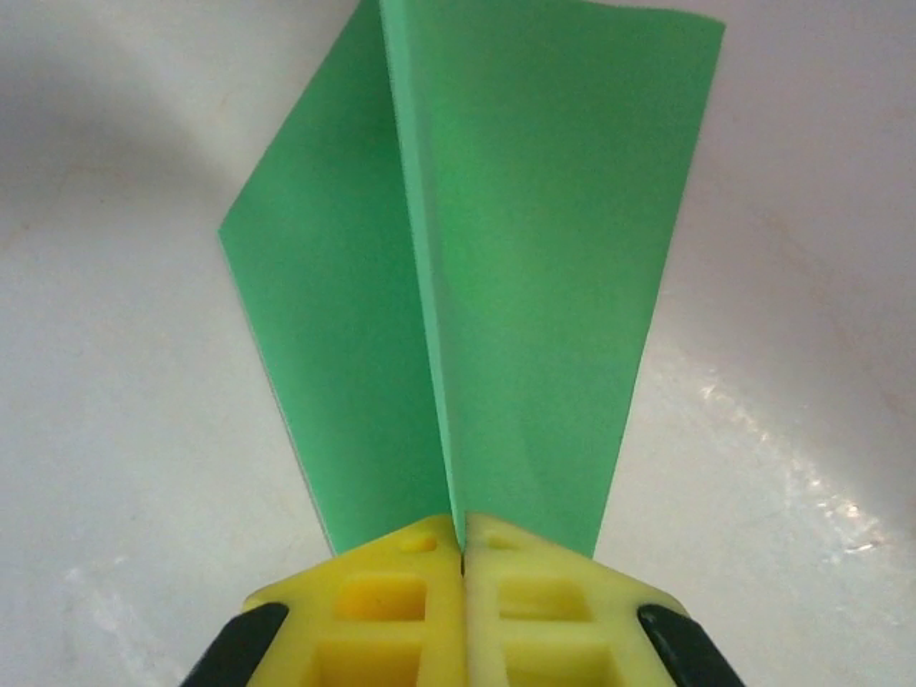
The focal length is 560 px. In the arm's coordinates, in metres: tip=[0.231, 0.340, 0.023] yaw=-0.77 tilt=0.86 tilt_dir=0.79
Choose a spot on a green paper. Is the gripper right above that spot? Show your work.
Green paper: pixel (551, 113)
Where the gripper would land: (462, 547)
Gap right in the picture ~ 0.023 m
Gap up in the picture ~ 0.101 m
Picture right, in the arm's axes = (cos(yaw), sin(yaw)) = (cos(-0.77), sin(-0.77)) = (0.718, -0.696)
Picture up, in the arm's axes = (-sin(yaw), cos(yaw)) = (0.696, 0.718)
Move = gap right * picture right + gap up * picture up = 0.023 * (0.718, -0.696) + 0.101 * (0.696, 0.718) = (0.087, 0.057) m
New position = tip + move = (0.231, 0.340) + (0.087, 0.057) = (0.318, 0.397) m
Distance to move = sqrt(0.087**2 + 0.057**2) = 0.104 m
Lined up (within 0.02 m)? 0.104 >= 0.02, so no
